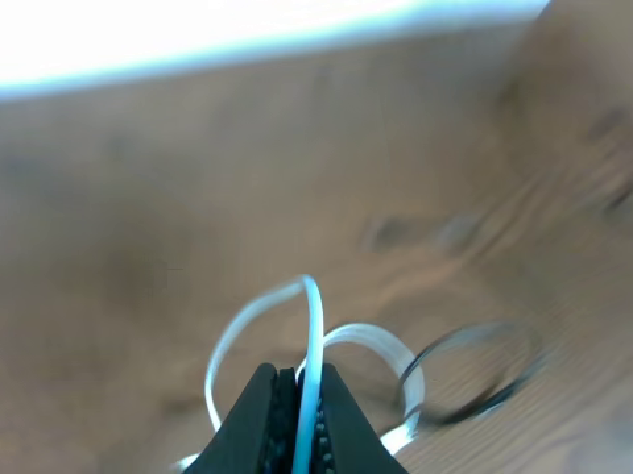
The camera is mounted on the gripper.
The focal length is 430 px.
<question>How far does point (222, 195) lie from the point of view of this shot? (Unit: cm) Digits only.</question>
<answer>41.4</answer>
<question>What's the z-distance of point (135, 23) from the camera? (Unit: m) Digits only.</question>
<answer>0.414</answer>
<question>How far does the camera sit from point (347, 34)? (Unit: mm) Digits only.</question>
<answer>592</answer>
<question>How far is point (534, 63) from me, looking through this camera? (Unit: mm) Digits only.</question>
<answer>707</answer>
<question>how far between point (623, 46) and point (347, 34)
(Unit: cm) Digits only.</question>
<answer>47.7</answer>
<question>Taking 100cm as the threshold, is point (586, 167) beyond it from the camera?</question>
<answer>nope</answer>
